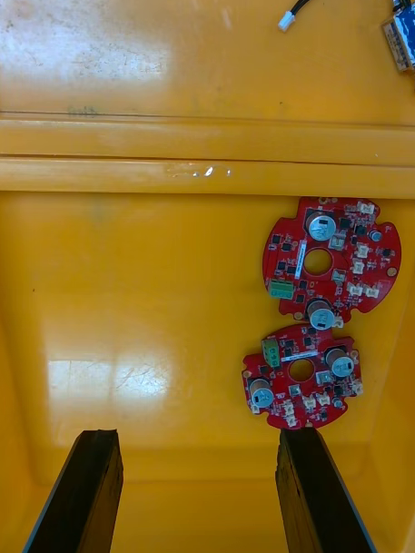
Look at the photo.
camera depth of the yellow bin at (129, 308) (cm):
25.9
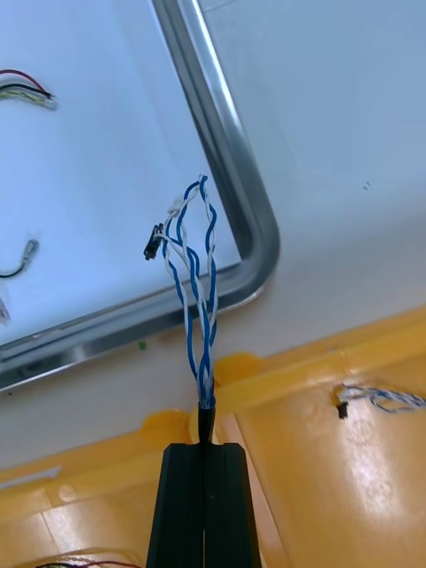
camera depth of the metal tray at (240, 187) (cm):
23.0
